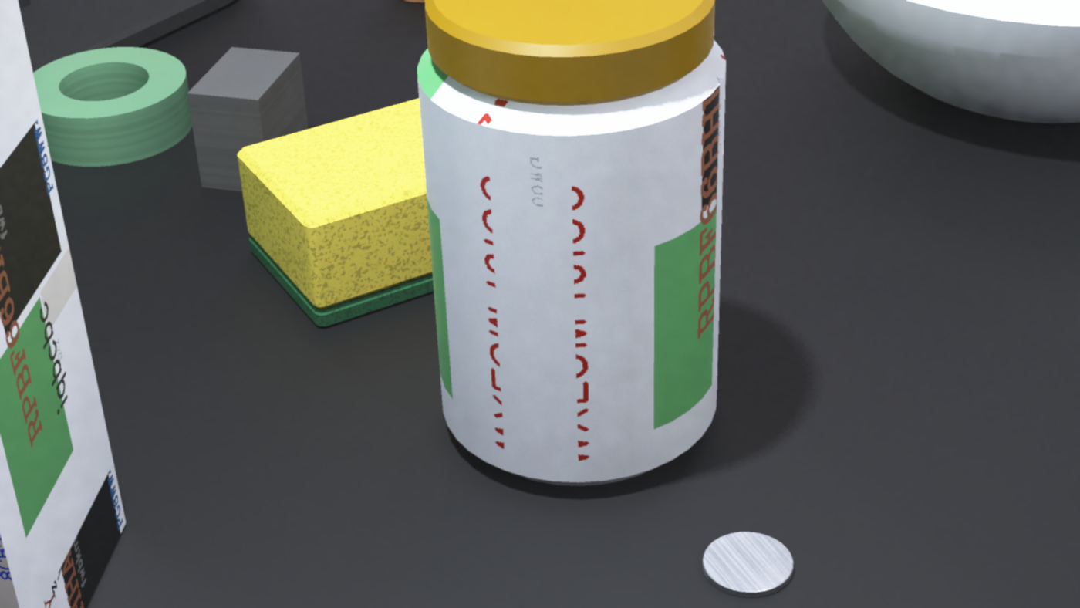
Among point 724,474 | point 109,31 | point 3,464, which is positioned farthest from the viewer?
point 109,31

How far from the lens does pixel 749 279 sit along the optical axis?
54.4 cm

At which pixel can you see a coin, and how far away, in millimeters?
(747, 564), 431 millimeters

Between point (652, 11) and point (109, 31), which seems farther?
point (109, 31)

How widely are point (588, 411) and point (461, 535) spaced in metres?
0.045

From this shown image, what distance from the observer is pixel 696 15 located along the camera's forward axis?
406 mm

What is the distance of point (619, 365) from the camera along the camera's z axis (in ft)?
1.429

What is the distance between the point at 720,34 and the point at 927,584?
322 millimetres

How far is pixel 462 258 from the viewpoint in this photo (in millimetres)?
432

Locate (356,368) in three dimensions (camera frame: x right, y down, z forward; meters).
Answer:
(-0.053, 0.019, 0.511)

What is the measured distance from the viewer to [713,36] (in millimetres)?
419

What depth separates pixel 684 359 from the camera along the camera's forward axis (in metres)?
0.447

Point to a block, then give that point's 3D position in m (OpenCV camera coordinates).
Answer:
(244, 109), at (-0.098, -0.064, 0.583)

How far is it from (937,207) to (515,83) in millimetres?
226

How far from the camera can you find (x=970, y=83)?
58.7 centimetres

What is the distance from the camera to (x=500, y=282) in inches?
16.79

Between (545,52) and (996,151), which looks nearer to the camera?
(545,52)

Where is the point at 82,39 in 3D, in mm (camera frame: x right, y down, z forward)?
(-178, -103, 687)

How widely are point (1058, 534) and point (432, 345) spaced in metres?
0.185
